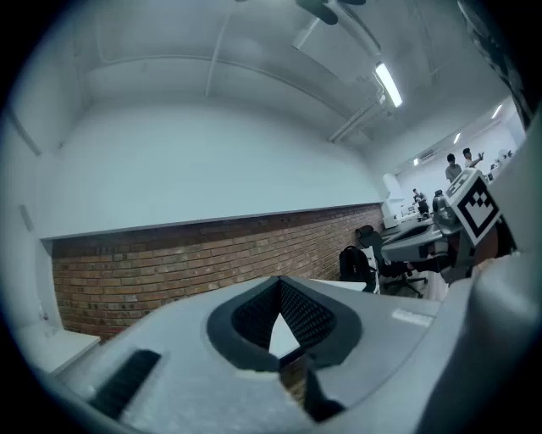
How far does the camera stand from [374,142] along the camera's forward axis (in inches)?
106.46

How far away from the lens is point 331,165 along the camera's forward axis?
6.067 ft

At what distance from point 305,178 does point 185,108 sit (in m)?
1.540

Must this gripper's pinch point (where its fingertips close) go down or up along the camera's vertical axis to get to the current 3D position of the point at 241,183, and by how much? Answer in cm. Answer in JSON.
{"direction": "up", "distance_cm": 30.8}

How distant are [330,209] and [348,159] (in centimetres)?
148.2

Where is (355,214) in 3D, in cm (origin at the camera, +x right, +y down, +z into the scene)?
(139.4, -1.2, 200.7)

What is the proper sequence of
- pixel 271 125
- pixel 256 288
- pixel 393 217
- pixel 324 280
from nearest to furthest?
pixel 256 288
pixel 324 280
pixel 271 125
pixel 393 217

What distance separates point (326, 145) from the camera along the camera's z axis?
203.5cm

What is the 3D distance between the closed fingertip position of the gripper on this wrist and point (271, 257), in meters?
1.013

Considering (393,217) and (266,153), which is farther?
(393,217)

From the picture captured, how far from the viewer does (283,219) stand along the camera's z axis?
125.6cm

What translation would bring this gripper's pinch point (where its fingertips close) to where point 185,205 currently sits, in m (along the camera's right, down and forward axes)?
(-0.606, -0.115, 0.638)

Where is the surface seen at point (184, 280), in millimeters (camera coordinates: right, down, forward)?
(-621, 449, 711)

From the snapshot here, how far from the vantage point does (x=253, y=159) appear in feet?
3.750

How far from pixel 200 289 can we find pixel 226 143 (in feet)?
4.023

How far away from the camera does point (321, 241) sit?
1.410 metres

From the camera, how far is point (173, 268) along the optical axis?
2.301ft

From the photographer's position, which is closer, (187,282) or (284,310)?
(284,310)

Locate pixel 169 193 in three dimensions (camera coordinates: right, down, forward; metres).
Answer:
(-0.708, -0.142, 0.714)

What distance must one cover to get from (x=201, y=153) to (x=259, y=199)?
0.626m

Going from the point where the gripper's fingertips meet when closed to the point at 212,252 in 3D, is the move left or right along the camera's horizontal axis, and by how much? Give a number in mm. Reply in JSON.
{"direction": "left", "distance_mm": 466}

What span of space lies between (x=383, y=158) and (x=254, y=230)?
3.807 meters

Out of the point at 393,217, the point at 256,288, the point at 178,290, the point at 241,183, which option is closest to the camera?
the point at 256,288

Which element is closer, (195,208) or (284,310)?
(284,310)

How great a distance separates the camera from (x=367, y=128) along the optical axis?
96.94 inches

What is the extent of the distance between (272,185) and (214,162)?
1.757ft

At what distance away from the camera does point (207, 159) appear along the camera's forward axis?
919 mm
